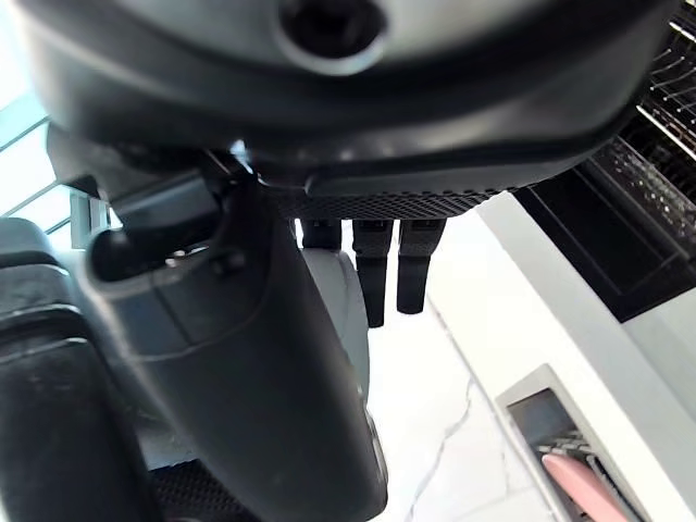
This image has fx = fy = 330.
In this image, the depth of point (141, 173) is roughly 54 millimetres.
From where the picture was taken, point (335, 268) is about 136 millimetres away.
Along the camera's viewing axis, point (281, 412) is 65 millimetres out.
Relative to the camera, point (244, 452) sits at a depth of 66 millimetres.
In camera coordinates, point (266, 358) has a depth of 61 millimetres.
